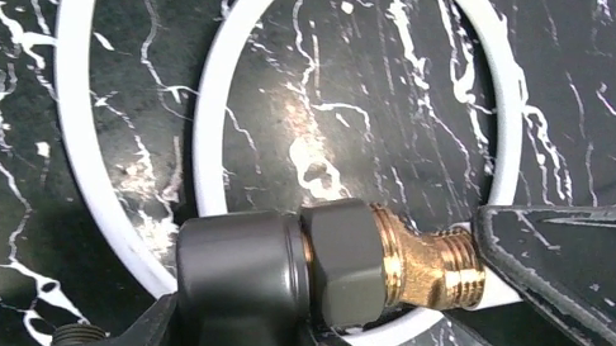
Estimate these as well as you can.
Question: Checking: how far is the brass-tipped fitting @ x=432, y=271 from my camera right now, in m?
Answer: 0.115 m

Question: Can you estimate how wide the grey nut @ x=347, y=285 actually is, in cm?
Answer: 1.5 cm

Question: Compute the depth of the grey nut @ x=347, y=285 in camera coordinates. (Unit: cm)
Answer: 10.5 cm

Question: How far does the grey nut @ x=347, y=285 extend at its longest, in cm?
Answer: 2.8 cm

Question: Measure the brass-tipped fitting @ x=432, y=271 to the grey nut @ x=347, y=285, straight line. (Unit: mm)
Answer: 24 mm

